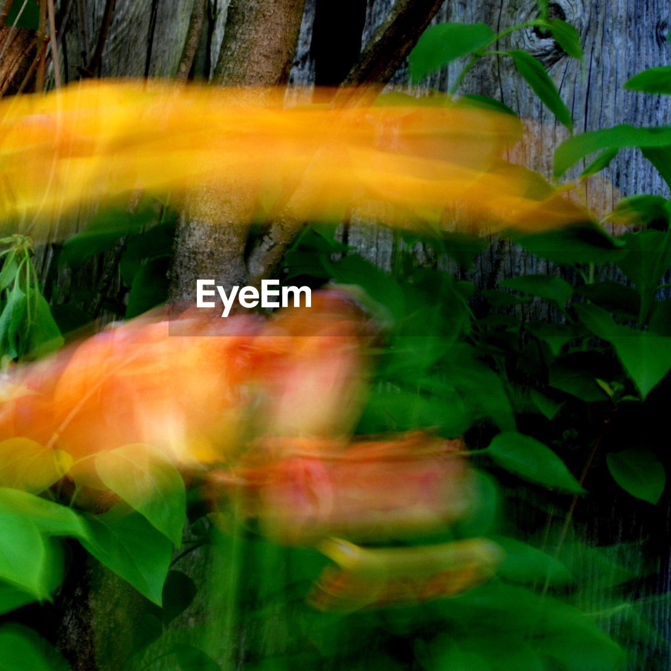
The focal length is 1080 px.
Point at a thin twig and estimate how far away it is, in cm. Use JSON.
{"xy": [571, 506], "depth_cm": 75.9}
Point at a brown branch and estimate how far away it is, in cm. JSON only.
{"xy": [51, 16], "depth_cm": 69.0}
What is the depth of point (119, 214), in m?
0.768
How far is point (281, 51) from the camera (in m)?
0.696
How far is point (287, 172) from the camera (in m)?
0.671
